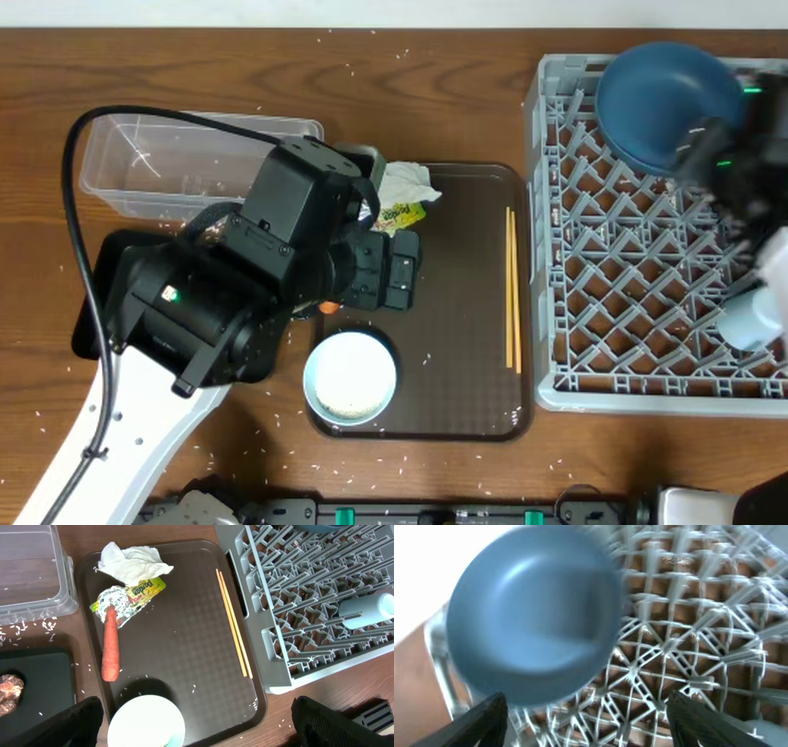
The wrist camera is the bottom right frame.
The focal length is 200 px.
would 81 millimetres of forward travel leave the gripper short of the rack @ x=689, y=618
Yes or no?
yes
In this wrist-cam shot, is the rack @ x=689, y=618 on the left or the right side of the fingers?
right
